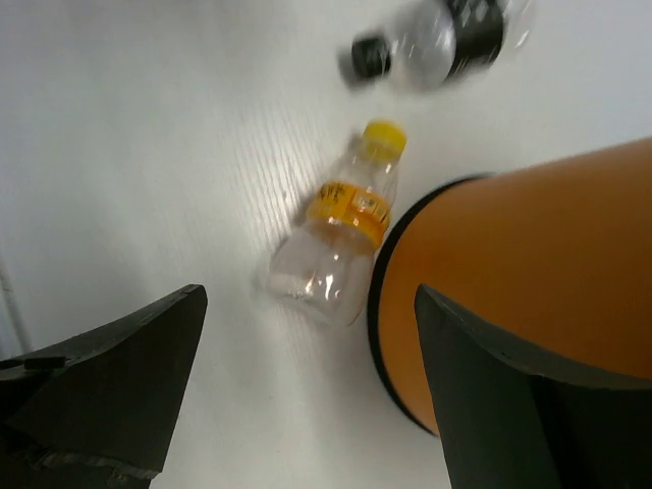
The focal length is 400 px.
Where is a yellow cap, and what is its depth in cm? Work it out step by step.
Pixel: (384, 137)
Opposite edges: (367, 125), (405, 144)
Apparent size = √((405 − 367)² + (144 − 125)²) = 42 px
Actual size ≈ 3.1 cm
Depth = focal length × actual size / apparent size = 400 × 3.1 / 42 = 29.5 cm
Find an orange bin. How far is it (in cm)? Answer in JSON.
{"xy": [540, 275], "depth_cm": 16.4}
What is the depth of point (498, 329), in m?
0.101
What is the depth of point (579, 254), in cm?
15.2
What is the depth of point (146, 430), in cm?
10.3
